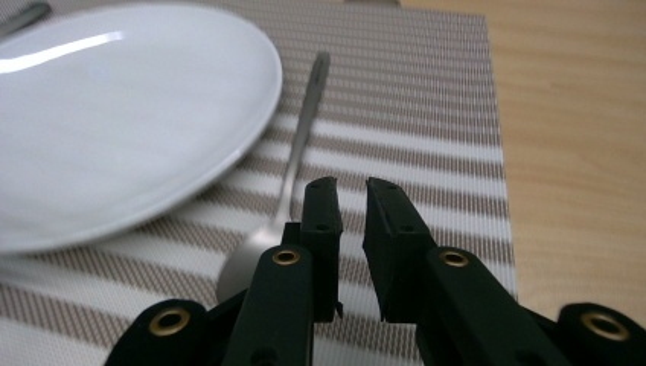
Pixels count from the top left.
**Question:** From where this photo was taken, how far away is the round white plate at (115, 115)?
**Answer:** 19.3 centimeters.

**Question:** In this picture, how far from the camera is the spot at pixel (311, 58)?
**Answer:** 23.2 centimeters.

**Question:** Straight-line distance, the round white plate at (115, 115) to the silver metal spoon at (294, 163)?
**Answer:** 11.3 centimeters.

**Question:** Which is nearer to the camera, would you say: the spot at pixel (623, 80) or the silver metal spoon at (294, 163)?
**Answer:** The silver metal spoon at (294, 163).

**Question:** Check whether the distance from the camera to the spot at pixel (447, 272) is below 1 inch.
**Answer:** No.

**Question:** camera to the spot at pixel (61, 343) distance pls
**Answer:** 12.3 centimeters.

